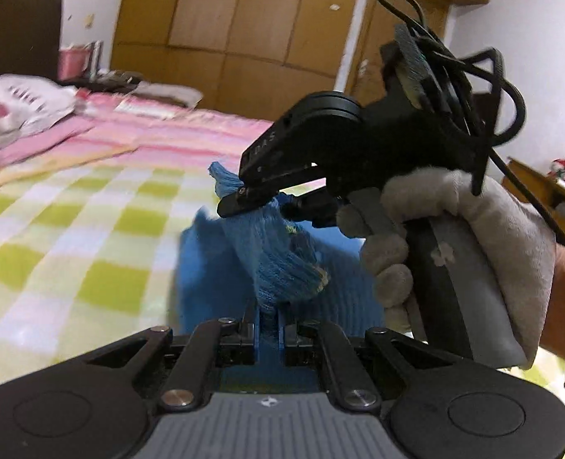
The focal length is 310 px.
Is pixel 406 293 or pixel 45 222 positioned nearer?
pixel 406 293

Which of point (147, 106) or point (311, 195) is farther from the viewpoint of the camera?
point (147, 106)

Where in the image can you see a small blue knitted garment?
(278,251)

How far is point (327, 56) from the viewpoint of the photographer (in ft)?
6.652

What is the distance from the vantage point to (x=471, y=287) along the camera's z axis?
12.2 cm

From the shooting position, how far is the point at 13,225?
0.253 meters

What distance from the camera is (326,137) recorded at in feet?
0.525

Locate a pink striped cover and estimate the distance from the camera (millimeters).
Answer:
(166, 128), 796 millimeters

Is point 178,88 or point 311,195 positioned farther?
point 178,88

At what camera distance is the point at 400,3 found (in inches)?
87.29

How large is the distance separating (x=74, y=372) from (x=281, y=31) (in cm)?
232.1

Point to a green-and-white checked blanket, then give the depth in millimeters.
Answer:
(57,244), 253 millimeters

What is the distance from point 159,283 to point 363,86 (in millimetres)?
2901

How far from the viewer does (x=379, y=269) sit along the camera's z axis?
157mm

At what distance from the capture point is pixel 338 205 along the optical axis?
221 mm

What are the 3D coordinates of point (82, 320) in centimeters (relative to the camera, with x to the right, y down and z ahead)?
(-14.9, 6.8, 19.1)

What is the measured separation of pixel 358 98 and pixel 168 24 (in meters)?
1.804

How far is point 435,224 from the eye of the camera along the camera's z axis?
14.2 cm

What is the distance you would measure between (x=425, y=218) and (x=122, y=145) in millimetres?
664

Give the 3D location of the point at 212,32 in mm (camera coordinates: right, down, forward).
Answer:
(-466, -1372, 1803)
